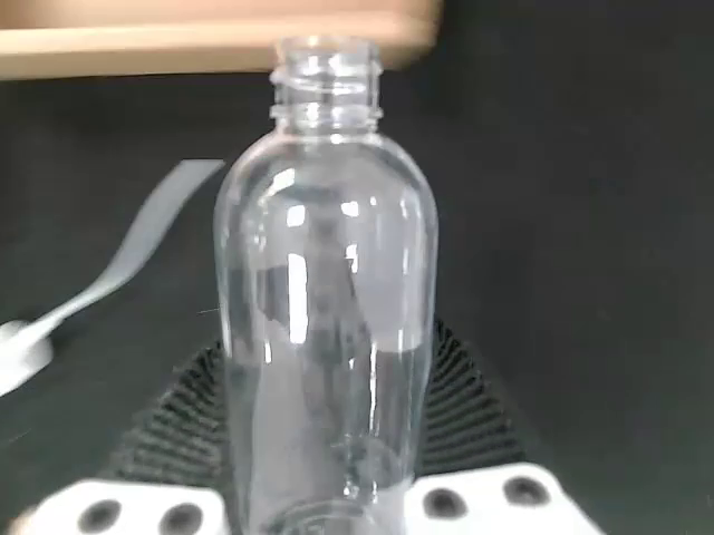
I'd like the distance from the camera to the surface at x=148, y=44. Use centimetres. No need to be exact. 15 centimetres.
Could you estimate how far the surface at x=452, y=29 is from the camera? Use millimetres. 207 millimetres.
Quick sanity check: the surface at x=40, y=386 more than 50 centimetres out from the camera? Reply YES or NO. NO.
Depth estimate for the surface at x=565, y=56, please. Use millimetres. 214 millimetres.
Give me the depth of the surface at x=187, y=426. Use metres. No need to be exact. 0.10 metres.
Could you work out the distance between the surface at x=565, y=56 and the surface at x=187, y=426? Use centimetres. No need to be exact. 21 centimetres.
